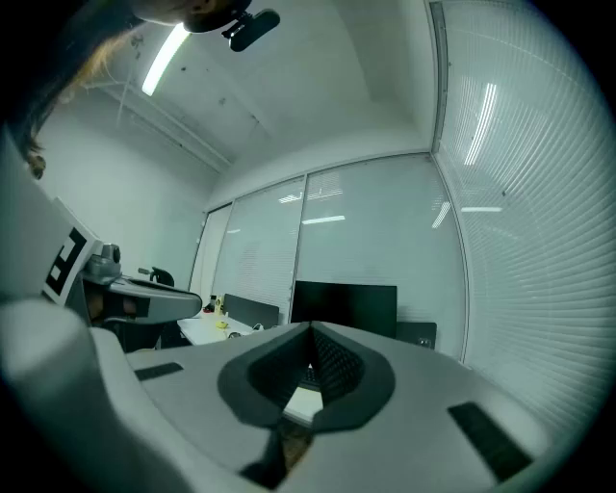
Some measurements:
**Question:** Would the monitor be more than 2 feet from the camera in this shot? Return a boolean.
**Answer:** True

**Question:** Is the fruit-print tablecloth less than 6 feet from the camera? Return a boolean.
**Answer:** I don't see the fruit-print tablecloth anywhere in the frame.

